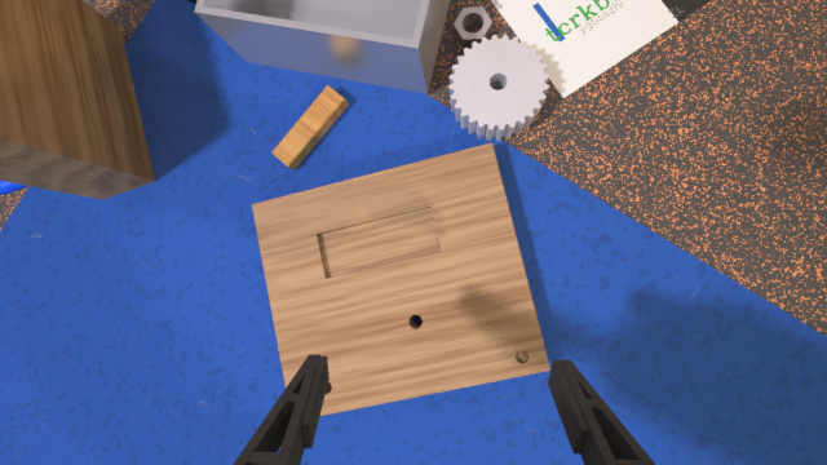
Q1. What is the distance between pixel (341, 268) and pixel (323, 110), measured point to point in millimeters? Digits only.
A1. 93

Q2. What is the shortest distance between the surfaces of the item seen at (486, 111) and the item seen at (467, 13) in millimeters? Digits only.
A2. 6

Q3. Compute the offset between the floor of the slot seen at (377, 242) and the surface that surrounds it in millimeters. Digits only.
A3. 4

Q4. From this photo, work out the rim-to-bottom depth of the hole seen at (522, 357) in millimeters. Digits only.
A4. 3

